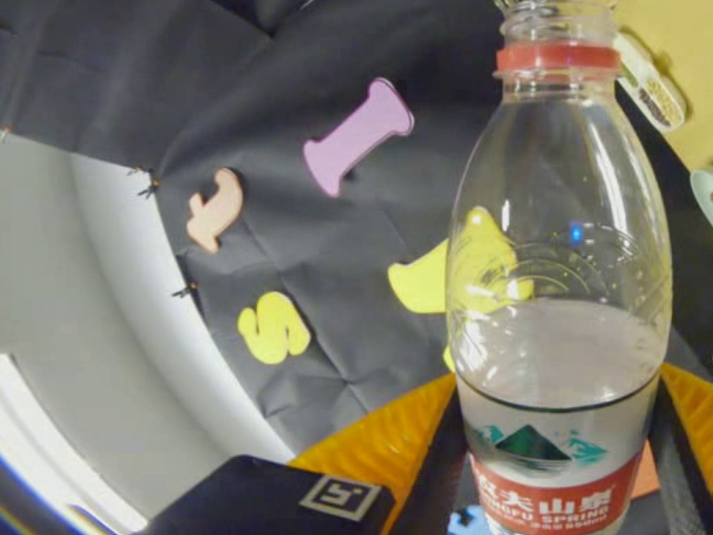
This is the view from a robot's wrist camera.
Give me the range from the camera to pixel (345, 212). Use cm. That's 105.1 cm.
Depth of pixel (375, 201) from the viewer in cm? Looks like 99.8 cm.
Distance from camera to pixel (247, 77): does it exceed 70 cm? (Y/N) Y
